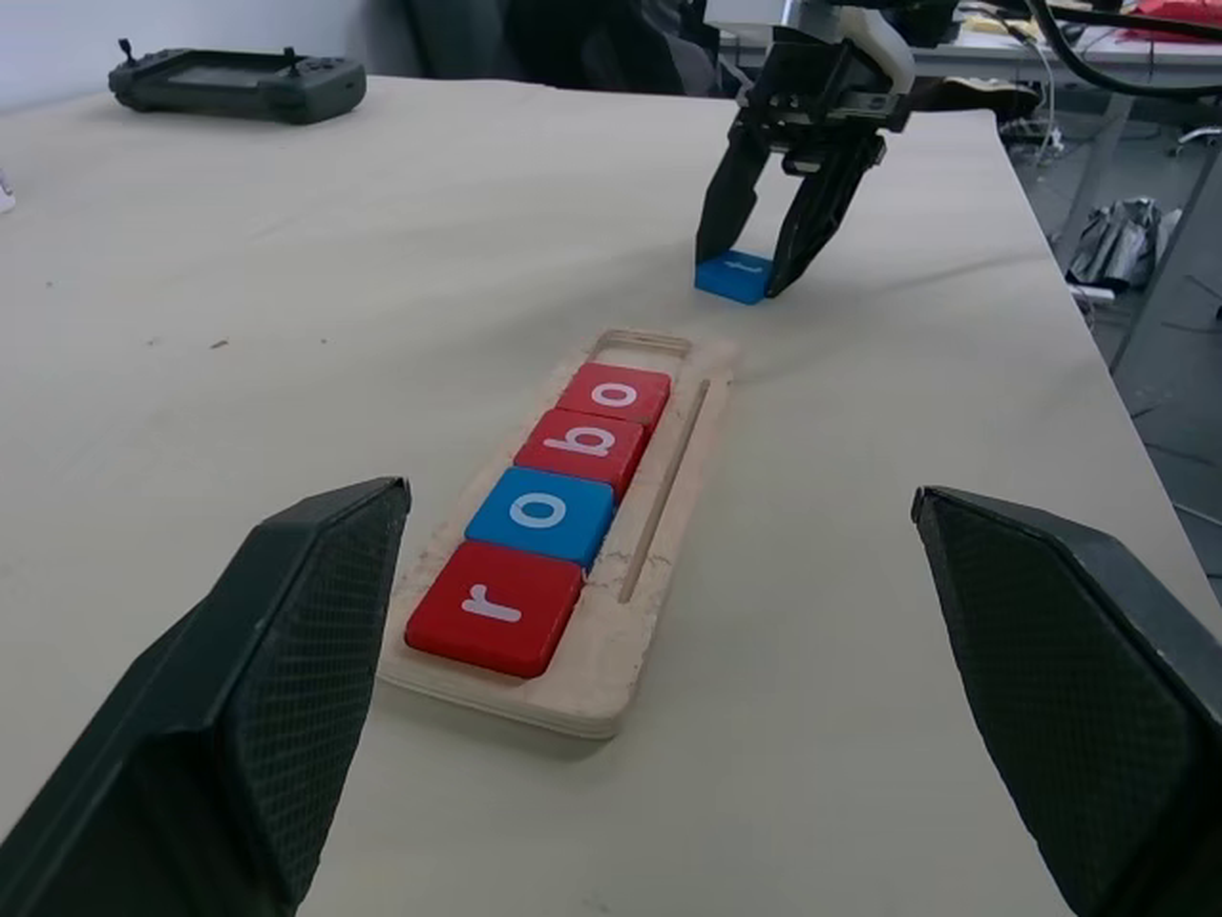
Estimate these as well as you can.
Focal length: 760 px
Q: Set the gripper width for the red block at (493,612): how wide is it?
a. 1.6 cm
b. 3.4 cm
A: b
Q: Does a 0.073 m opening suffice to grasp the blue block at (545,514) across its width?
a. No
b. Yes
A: b
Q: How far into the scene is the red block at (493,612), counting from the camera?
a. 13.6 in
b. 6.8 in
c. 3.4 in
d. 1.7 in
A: b
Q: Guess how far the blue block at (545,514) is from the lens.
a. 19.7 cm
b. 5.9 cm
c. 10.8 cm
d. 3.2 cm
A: a
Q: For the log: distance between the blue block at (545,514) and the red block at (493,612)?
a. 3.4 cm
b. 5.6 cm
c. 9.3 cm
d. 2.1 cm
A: a
